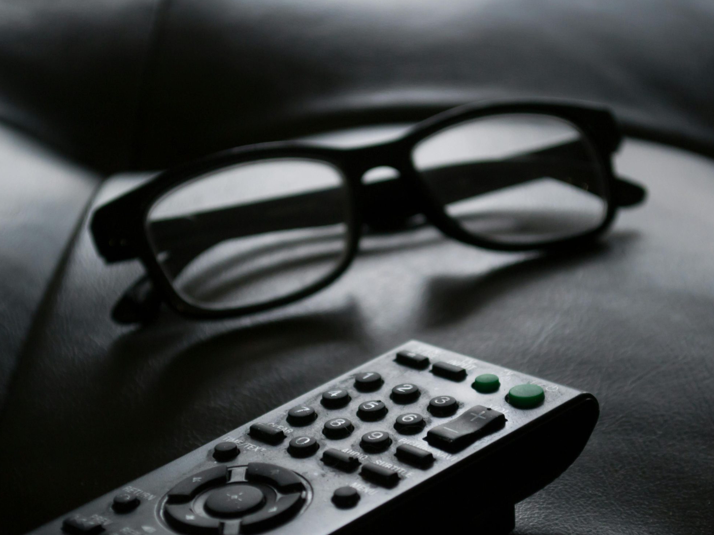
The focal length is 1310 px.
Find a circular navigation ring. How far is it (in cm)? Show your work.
Position in the image: (235, 499)
Edge pixels: (162, 511), (309, 489)
Span in the image = sqrt((309 - 162)^2 + (511 - 489)^2) = 149 px
Physical span: about 2.5 cm
Distance from the camera = focal length * physical span / span in the image = 1310 * 2.5 / 149 = 22.0 cm
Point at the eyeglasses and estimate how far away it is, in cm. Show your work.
Position in the image: (352, 196)
Edge pixels: (103, 255), (617, 147)
Span in the image = sqrt((617 - 103)^2 + (255 - 147)^2) = 525 px
Physical span: about 15.2 cm
Distance from the camera = focal length * physical span / span in the image = 1310 * 15.2 / 525 = 37.9 cm
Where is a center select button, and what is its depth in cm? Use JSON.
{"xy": [234, 499], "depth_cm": 22.3}
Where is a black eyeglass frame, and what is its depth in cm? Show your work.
Position in the image: (352, 165)
Edge pixels: (94, 239), (620, 143)
Span in the image = sqrt((620 - 94)^2 + (239 - 143)^2) = 535 px
Physical span: about 15.0 cm
Distance from the camera = focal length * physical span / span in the image = 1310 * 15.0 / 535 = 36.7 cm
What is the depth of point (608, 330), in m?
0.297
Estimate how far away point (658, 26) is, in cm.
47.0
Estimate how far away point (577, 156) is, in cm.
40.5
